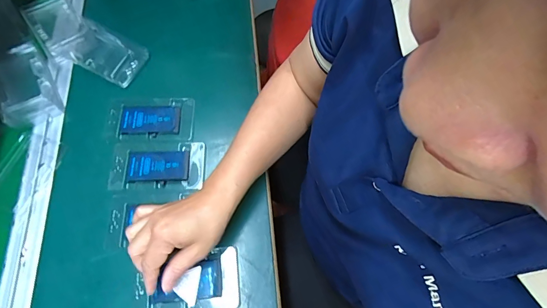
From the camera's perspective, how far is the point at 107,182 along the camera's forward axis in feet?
1.490

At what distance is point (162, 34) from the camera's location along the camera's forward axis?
0.562 m

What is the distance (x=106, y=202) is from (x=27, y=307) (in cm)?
15.0

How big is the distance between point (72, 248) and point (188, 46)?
35.5cm

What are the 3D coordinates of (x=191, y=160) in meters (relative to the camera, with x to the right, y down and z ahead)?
(-0.117, 0.009, 0.470)

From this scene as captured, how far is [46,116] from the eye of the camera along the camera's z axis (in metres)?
0.492

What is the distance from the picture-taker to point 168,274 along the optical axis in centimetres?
36.4

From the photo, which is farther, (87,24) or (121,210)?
(87,24)

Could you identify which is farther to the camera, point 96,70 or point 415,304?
point 96,70

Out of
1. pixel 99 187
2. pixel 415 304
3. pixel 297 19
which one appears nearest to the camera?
pixel 415 304

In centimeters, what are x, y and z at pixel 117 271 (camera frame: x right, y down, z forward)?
(-19.4, 14.6, 41.2)

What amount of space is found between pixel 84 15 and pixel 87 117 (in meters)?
0.187

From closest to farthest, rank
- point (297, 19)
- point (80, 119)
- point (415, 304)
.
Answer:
point (415, 304), point (80, 119), point (297, 19)

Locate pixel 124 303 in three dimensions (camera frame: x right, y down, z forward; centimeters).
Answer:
(-18.0, 18.0, 39.8)

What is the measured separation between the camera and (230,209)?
0.379 meters

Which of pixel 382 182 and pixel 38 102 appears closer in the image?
pixel 382 182

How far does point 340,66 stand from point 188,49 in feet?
1.168

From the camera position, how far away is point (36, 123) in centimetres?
48.8

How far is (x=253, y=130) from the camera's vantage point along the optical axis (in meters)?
0.412

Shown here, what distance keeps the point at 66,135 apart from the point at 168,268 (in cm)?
27.5

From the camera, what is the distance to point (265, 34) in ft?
3.131

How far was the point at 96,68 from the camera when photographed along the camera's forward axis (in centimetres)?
51.7

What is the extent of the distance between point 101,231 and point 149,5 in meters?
0.397
